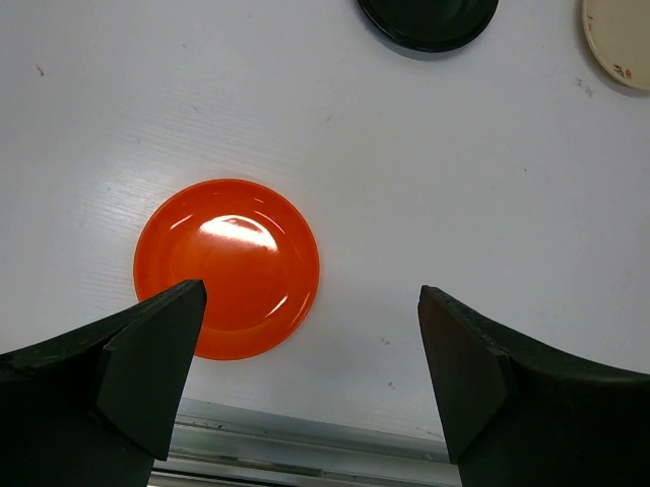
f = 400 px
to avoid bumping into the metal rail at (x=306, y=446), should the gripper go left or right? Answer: right
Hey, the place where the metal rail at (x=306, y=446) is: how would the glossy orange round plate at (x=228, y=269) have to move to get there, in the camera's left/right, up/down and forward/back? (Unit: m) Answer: 0.066 metres to the right, 0.160 metres down, 0.015 metres forward
